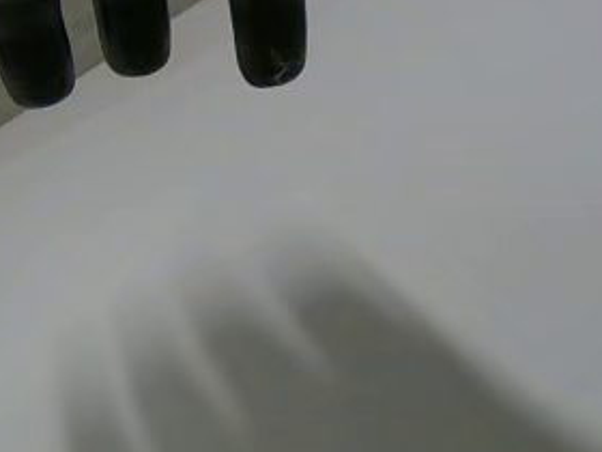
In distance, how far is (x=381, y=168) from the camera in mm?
285

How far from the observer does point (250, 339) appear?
23.9 cm

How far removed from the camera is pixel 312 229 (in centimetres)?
27.3

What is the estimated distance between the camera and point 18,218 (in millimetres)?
425

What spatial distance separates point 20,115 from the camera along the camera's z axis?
2.067ft

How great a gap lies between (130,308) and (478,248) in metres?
0.123

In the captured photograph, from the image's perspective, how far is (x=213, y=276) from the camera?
277 millimetres

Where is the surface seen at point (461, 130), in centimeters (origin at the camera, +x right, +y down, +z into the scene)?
(5.2, -3.0, 28.3)

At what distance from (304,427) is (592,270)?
79mm

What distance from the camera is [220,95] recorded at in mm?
429

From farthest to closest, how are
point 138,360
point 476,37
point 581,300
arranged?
point 476,37 → point 138,360 → point 581,300

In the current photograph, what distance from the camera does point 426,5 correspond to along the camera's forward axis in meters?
0.394

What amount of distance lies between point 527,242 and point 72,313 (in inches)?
6.58

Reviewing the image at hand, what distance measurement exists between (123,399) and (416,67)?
0.578 ft

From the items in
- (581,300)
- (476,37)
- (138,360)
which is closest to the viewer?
(581,300)

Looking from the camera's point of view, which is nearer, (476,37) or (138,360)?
(138,360)

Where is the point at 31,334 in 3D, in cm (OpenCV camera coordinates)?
(-10.0, 4.0, 30.8)

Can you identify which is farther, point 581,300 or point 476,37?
point 476,37

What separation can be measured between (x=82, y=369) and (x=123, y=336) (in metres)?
0.017

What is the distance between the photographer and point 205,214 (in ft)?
1.049

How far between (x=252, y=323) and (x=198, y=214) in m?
0.087

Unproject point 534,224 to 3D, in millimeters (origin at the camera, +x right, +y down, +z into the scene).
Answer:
(61, 0, 225)
